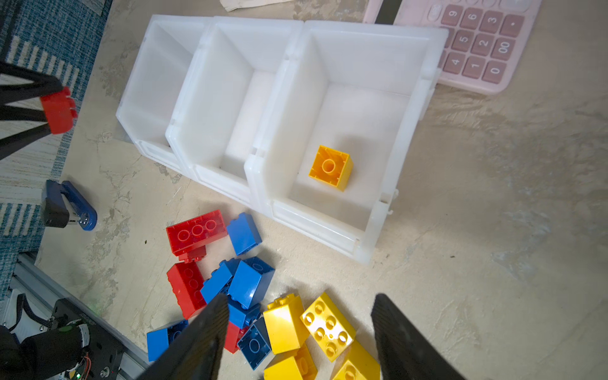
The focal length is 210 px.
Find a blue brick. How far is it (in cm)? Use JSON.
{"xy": [241, 228], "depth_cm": 26.9}
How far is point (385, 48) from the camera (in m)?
0.175
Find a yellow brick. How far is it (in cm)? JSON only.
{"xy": [288, 333], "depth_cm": 21.3}
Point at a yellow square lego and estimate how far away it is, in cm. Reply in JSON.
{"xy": [332, 165], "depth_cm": 21.6}
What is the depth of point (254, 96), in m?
0.302
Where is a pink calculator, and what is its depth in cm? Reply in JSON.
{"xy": [488, 27], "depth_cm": 19.9}
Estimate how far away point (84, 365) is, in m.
0.334
